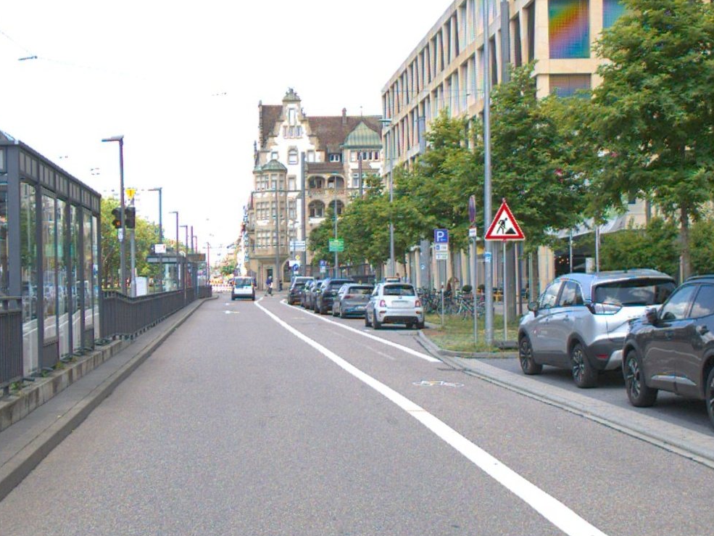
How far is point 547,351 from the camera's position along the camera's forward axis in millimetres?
18854

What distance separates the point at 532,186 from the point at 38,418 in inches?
994

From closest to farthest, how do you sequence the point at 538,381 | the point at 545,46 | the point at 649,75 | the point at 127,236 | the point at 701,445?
the point at 701,445 → the point at 538,381 → the point at 649,75 → the point at 127,236 → the point at 545,46

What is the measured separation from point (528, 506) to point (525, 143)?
28804mm

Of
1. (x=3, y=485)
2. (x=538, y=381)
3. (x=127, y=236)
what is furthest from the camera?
(x=127, y=236)

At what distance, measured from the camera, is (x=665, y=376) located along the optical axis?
45.0 ft

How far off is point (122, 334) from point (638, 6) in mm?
12520

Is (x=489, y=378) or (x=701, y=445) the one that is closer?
(x=701, y=445)

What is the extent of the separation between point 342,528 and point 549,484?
2.49m

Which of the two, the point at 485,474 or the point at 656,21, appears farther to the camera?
the point at 656,21

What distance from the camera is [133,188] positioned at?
3078 cm

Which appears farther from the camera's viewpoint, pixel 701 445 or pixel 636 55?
pixel 636 55

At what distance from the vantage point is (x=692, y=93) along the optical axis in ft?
76.4

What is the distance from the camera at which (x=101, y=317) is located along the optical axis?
20770mm

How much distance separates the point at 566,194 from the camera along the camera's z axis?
117ft

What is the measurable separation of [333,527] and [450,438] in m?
4.41

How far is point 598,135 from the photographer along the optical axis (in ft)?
82.4

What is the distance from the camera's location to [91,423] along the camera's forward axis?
12.4m

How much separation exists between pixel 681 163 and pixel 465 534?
1885 cm

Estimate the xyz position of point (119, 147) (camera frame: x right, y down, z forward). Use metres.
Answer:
(-5.68, -2.76, 27.76)

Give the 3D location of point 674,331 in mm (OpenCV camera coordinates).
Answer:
(3547, 682, 13475)

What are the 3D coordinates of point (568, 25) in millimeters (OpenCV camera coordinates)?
(10523, -11566, 59710)

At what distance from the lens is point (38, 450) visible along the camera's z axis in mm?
9558
